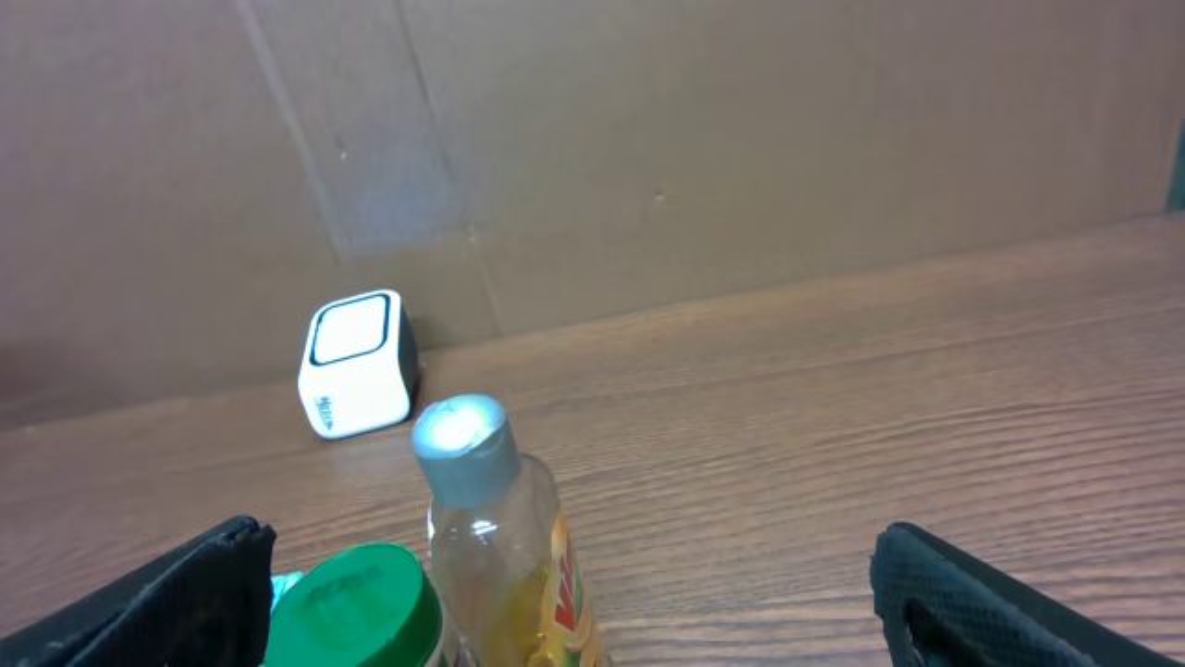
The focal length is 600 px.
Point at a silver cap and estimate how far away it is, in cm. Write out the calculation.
Position in the image: (463, 438)
Edges: (448, 398), (483, 504)
Span in pixels = √((483 − 448)² + (504 − 398)²) = 112 px
Physical span ≈ 3.5 cm
Depth = focal length × physical span / span in pixels = 600 × 3.5 / 112 = 18.8 cm
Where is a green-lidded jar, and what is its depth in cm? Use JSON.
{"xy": [356, 617], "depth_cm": 23.3}
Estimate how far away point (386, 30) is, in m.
0.537
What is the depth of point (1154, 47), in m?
0.503
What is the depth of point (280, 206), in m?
0.616
